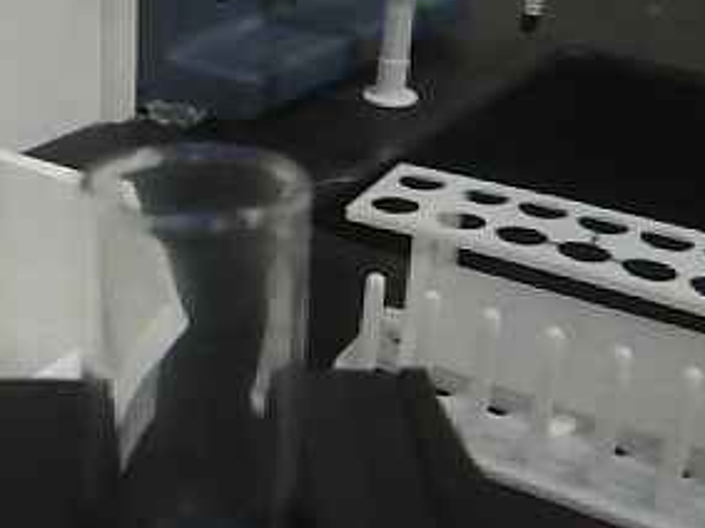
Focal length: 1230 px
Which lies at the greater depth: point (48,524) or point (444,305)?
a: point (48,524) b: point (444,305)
b
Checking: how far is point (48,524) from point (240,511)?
1.7cm
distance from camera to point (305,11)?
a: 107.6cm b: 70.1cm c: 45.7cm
a
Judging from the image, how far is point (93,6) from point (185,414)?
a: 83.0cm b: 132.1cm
a
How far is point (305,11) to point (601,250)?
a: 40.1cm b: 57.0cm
b
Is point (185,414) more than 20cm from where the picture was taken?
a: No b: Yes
a
